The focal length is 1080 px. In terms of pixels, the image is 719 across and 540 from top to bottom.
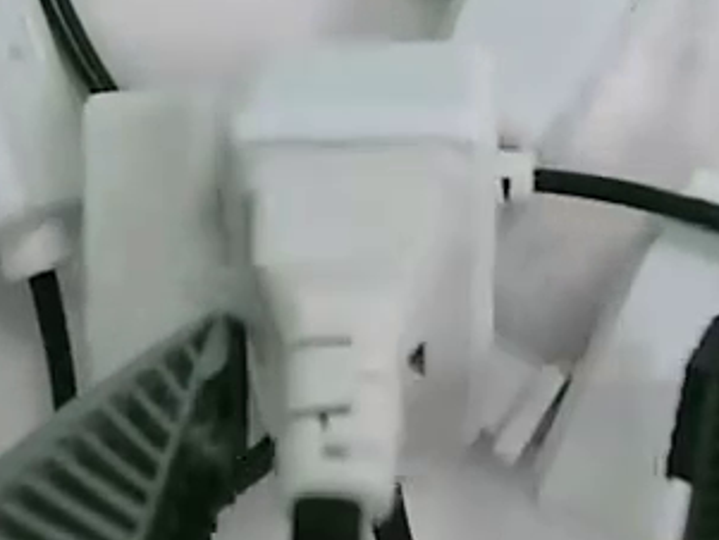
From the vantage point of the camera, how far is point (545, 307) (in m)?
0.18

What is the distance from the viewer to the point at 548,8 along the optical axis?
0.15 meters

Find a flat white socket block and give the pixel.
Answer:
(134, 211)

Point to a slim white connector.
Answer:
(672, 345)

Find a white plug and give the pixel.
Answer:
(359, 211)

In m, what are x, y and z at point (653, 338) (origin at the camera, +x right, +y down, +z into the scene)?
(0.040, 0.009, 0.154)

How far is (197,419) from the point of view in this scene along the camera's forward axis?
0.11 metres

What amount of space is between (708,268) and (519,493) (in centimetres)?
4.7

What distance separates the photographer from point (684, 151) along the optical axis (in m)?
0.17

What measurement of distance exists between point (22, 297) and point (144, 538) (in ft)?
0.33

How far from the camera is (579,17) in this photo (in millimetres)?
150

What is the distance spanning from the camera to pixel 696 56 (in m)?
0.17

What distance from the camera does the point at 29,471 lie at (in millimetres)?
98

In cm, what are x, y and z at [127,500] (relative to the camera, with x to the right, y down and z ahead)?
(-2.0, 2.0, 9.8)

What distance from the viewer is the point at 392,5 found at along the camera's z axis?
0.567 ft
